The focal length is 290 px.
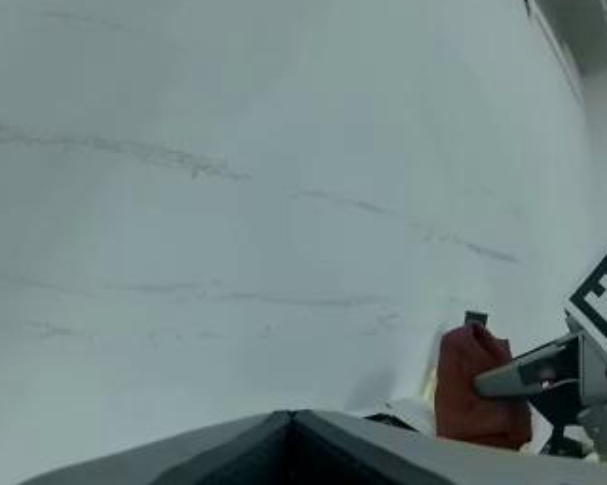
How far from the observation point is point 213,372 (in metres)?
0.231

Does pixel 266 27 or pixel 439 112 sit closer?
pixel 266 27

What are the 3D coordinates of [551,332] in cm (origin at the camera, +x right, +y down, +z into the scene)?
(94.2, 31.5, 86.8)

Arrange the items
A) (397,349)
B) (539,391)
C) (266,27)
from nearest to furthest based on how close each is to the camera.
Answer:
(539,391) → (266,27) → (397,349)

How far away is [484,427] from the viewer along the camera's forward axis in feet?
0.737

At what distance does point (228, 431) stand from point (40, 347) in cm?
18.9

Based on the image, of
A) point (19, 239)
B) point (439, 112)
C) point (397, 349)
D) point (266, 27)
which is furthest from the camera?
point (439, 112)

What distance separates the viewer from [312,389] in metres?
0.287

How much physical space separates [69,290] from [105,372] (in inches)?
2.79

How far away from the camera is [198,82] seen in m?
0.223

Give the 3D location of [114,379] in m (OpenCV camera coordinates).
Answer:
(-0.152, 0.108, 0.186)

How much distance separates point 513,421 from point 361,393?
176 mm

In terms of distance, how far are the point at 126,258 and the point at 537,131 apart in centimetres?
103.6

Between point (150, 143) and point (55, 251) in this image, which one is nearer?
point (55, 251)

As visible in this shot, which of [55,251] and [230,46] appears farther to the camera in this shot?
[230,46]

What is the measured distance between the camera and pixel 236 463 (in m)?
0.065

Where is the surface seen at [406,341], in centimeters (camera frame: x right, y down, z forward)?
(14.4, 13.5, 37.0)

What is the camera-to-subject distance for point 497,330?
0.546 metres

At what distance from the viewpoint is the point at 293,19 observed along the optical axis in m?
0.272

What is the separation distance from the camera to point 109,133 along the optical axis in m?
0.188

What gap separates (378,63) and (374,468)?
1.337 feet

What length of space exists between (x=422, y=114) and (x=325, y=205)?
0.737 ft

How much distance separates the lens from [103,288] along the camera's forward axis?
0.186m
